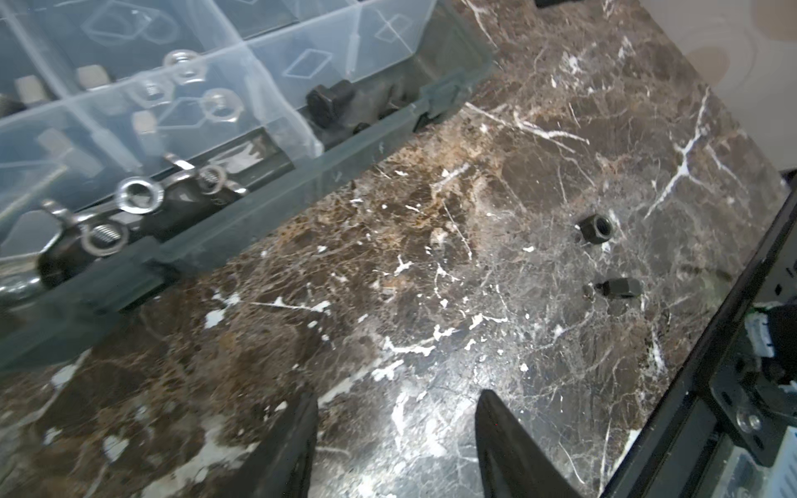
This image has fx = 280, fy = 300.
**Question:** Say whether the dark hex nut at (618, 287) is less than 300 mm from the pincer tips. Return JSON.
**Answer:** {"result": true}

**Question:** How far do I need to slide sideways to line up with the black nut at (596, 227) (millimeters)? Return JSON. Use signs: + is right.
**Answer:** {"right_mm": 166}

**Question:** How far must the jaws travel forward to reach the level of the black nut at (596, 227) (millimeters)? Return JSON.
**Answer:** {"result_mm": 149}

